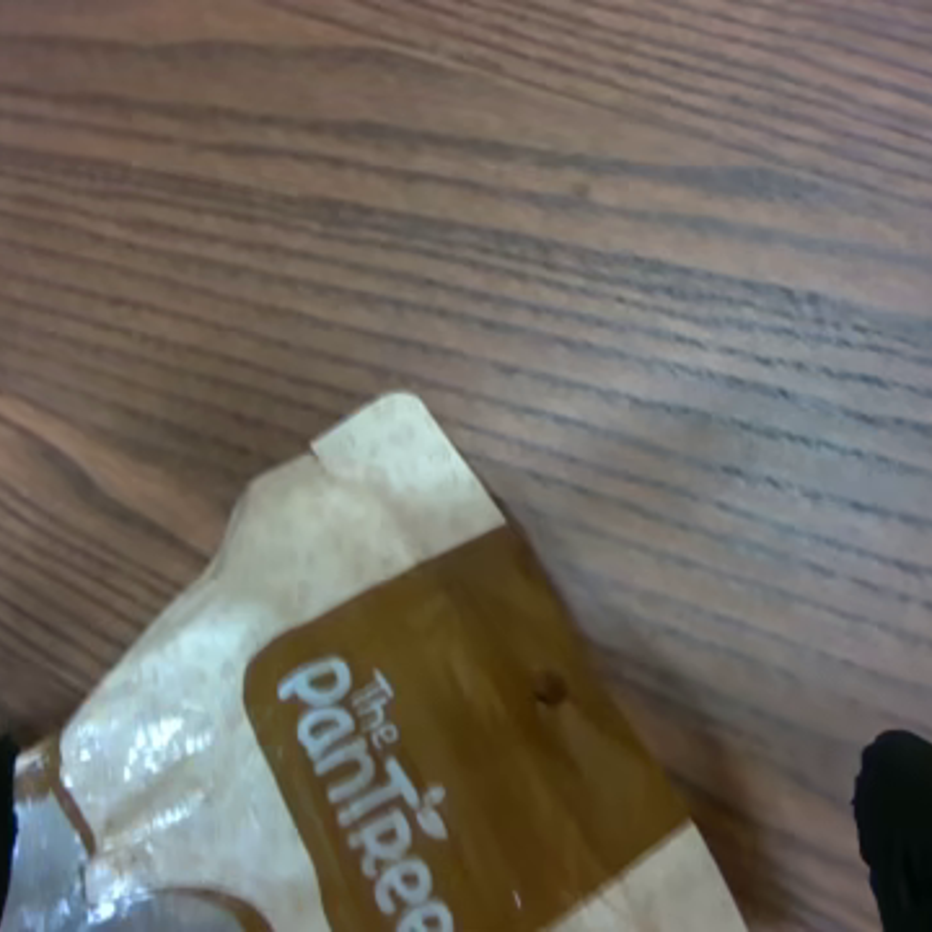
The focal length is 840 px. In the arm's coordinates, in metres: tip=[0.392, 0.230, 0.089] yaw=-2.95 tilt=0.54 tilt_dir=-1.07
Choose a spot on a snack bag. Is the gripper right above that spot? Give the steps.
Snack bag: pixel (350, 762)
Where the gripper would land: (521, 672)
Offset right in the image ~ -0.028 m
Offset up in the image ~ -0.014 m
Image right, in the arm's axes = (cos(yaw), sin(yaw)) = (cos(-2.95), sin(-2.95)) = (-0.982, -0.190)
Image up, in the arm's axes = (-sin(yaw), cos(yaw)) = (0.190, -0.982)
Move = offset right * image right + offset up * image up = -0.028 * (-0.982, -0.190) + (-0.014) * (0.190, -0.982) = (0.025, 0.019) m
Target = tip + move = (0.392, 0.230) + (0.025, 0.019) = (0.417, 0.249) m
Length of the move = sqrt(0.025**2 + 0.019**2) = 0.031 m
Lined up (within 0.02 m)? 0.031 >= 0.02, so no
